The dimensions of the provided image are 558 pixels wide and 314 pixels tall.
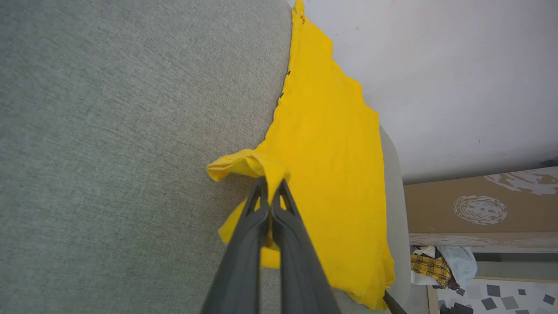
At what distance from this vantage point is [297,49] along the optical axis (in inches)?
12.27

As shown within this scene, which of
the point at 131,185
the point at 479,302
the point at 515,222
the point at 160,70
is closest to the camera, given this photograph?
the point at 131,185

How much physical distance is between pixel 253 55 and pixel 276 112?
6.9cm

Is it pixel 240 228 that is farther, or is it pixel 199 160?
pixel 199 160

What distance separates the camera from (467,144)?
83.4 centimetres

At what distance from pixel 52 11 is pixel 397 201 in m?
0.627

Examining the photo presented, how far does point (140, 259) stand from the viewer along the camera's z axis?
14.2cm

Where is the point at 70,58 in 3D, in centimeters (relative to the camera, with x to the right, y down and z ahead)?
(-12.7, -5.8, 12.8)

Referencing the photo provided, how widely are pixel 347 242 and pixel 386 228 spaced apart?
0.587 ft

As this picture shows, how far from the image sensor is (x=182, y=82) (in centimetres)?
17.4

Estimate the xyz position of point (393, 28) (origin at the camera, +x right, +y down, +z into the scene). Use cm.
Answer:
(28.2, -29.9, 51.0)

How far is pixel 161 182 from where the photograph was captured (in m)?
0.154

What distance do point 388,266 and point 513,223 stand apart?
65.1cm

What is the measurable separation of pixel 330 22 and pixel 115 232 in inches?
23.11

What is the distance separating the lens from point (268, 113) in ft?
0.774

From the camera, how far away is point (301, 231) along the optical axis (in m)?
0.071

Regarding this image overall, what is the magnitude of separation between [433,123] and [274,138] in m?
0.784

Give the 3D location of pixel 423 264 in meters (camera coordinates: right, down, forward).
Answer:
(0.716, 0.553, 1.034)

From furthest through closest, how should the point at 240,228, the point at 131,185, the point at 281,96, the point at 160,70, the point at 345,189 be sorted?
the point at 345,189
the point at 281,96
the point at 160,70
the point at 131,185
the point at 240,228

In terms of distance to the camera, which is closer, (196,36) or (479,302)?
(196,36)

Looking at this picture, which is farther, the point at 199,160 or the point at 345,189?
the point at 345,189

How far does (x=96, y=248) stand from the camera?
127mm

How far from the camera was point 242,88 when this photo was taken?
0.711 feet
